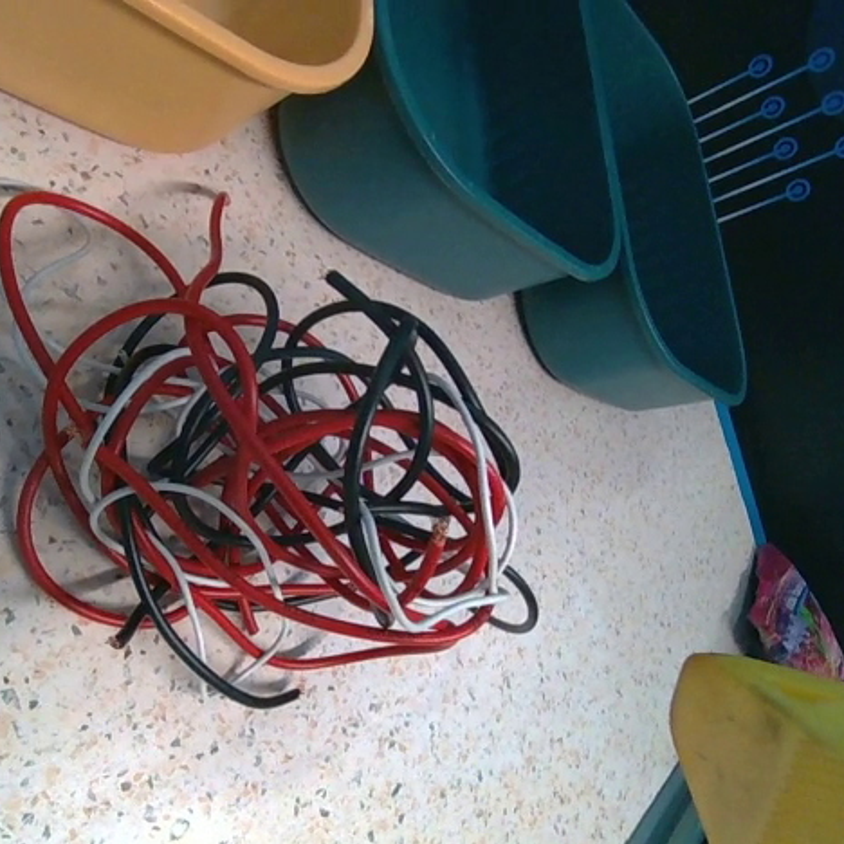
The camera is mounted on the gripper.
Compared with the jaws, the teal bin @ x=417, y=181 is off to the right.
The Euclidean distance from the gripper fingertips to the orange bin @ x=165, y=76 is 15.4 centimeters.
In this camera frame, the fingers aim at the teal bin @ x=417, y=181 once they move up.
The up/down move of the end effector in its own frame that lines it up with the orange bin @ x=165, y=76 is 7.3 centimeters up.
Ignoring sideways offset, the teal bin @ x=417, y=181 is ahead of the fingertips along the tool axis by 17.5 centimeters.
